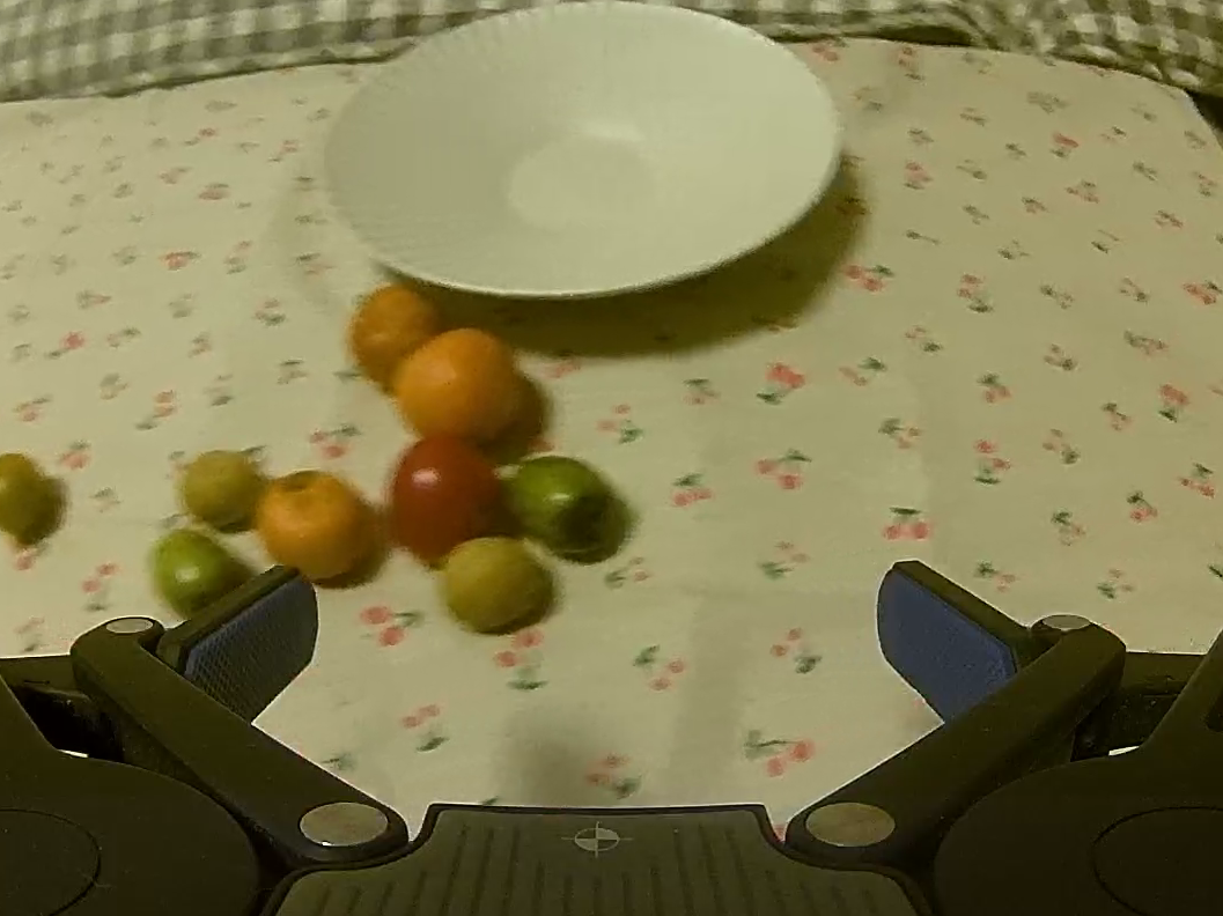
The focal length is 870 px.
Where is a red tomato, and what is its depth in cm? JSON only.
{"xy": [447, 492], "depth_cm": 24.5}
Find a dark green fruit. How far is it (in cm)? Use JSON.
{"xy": [196, 569], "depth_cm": 23.6}
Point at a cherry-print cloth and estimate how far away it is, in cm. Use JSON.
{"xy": [1032, 355], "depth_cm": 29.6}
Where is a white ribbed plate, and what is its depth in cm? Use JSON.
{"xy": [562, 147], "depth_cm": 39.0}
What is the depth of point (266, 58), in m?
0.459
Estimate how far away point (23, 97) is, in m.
0.482
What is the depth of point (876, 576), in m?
0.244
